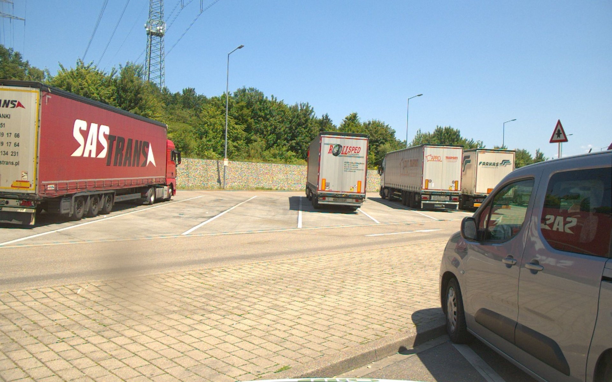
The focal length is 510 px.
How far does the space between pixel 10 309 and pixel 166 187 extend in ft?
76.1

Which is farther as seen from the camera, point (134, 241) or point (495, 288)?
point (134, 241)

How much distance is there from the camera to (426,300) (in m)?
6.61

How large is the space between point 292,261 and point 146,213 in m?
13.9

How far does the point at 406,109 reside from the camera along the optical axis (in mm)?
69039

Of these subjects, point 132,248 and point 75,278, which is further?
point 132,248

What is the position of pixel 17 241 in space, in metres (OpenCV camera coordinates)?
(-7.26, 1.27, 12.73)

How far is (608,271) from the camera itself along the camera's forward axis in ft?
9.29

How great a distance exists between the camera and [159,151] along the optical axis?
26635 mm

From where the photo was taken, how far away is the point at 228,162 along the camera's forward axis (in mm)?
47983

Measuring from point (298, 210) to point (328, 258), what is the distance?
1765 centimetres

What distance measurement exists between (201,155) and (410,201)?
2302 cm

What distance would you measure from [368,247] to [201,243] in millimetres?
4258

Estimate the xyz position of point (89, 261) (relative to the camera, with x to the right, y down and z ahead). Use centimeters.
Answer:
(-420, 133, 978)

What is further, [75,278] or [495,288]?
[75,278]

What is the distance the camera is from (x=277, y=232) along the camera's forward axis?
16.8 metres

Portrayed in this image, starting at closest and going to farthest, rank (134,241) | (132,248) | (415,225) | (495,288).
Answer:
(495,288), (132,248), (134,241), (415,225)

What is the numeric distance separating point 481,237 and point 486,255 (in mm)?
154

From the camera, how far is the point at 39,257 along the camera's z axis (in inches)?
404

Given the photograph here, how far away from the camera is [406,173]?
36692 millimetres

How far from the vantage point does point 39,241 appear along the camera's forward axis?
13.0 metres

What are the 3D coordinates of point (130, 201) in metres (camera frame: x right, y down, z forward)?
(-8.51, 0.62, 24.29)

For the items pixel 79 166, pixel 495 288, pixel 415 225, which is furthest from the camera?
pixel 415 225
